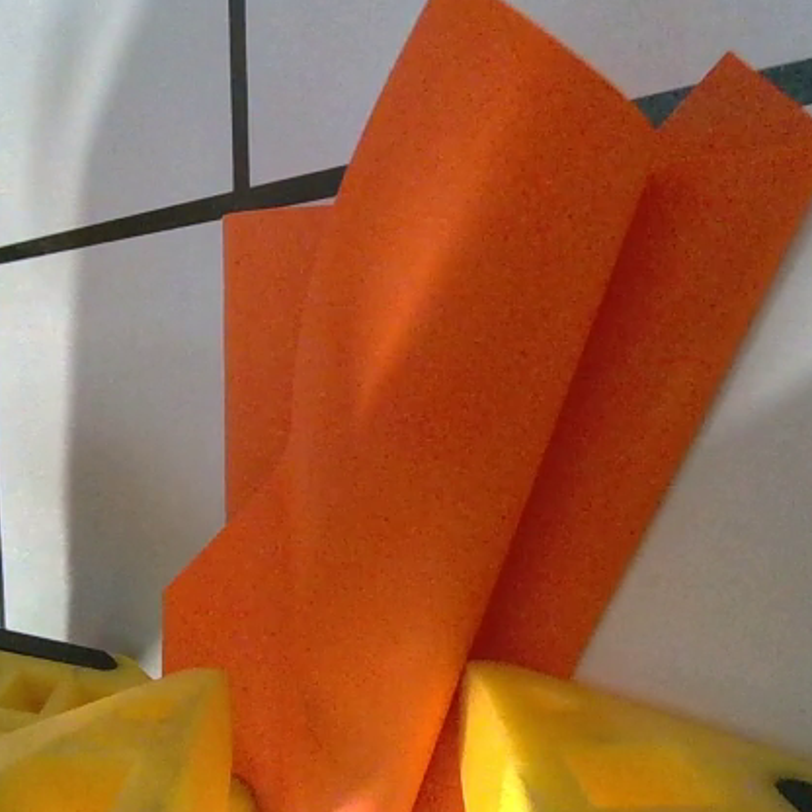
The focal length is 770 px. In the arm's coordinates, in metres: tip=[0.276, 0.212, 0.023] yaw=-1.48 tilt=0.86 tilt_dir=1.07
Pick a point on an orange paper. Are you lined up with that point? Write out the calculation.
Orange paper: at (479, 217)
Spot straight below the gripper: (368, 695)
Offset right in the image ~ 0.016 m
Offset up in the image ~ 0.057 m
Image right, in the arm's axes = (cos(yaw), sin(yaw)) = (cos(-1.48), sin(-1.48)) = (0.091, -0.996)
Image up, in the arm's axes = (-sin(yaw), cos(yaw)) = (0.996, 0.091)
Move = offset right * image right + offset up * image up = 0.016 * (0.091, -0.996) + 0.057 * (0.996, 0.091) = (0.058, -0.011) m
Goal = tip + move = (0.276, 0.212) + (0.058, -0.011) = (0.334, 0.201) m
Length of the move = sqrt(0.058**2 + (-0.011)**2) = 0.059 m
Lined up (within 0.02 m)? 0.059 >= 0.02, so no
